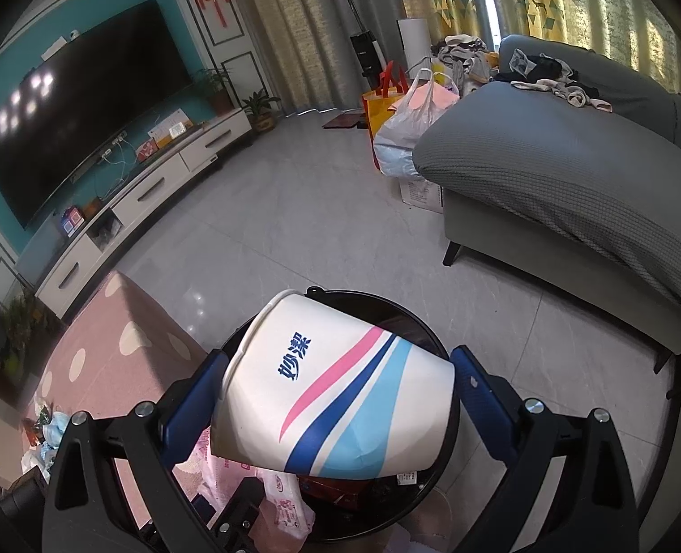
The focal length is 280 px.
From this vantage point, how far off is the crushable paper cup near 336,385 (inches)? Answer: ~3.7in.
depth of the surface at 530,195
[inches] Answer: ~14.6in.
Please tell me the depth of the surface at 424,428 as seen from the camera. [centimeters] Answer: ~8.8cm.
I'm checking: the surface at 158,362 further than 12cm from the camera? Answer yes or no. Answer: Yes.
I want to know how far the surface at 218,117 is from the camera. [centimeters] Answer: ~175.7cm.
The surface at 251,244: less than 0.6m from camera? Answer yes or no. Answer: No.
